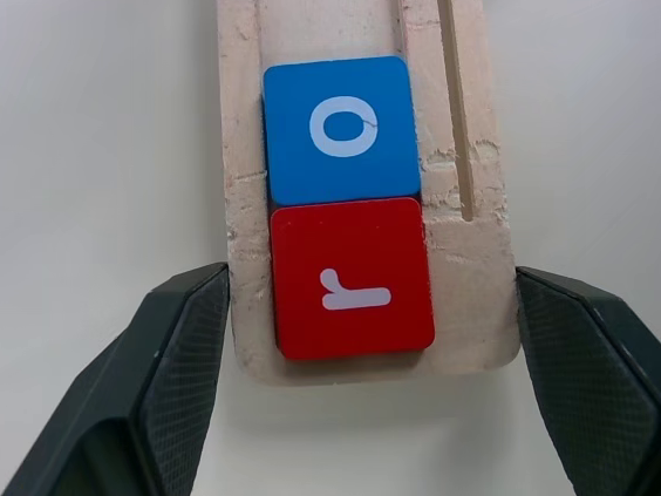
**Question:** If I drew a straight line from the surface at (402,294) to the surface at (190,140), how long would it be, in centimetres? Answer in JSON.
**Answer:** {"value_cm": 7.3}

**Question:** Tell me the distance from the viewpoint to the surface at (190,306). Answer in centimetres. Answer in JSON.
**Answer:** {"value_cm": 7.8}

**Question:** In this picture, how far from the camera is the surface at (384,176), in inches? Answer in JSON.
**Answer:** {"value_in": 3.7}

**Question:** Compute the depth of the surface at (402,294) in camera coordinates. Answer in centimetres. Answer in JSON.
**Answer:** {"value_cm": 9.1}

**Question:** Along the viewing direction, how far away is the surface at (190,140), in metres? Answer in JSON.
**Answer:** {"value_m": 0.125}

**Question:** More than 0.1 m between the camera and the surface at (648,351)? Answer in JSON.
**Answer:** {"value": false}

